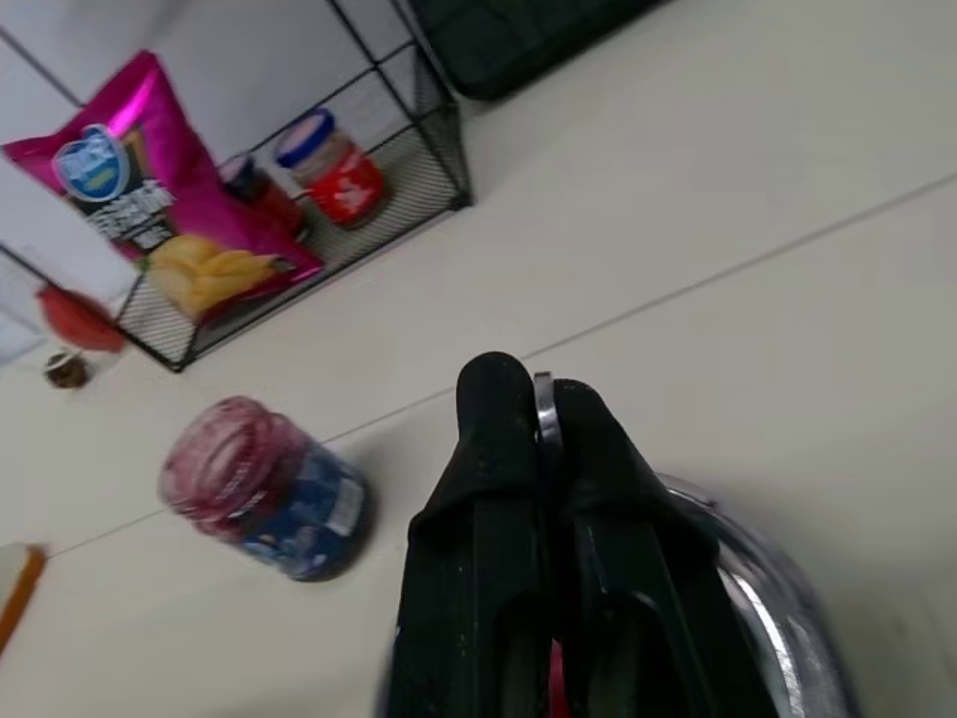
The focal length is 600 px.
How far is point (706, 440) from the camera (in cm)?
21.2
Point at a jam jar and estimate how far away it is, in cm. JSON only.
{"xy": [254, 482], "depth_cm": 23.4}
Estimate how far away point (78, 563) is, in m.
0.398
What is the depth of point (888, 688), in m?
0.144
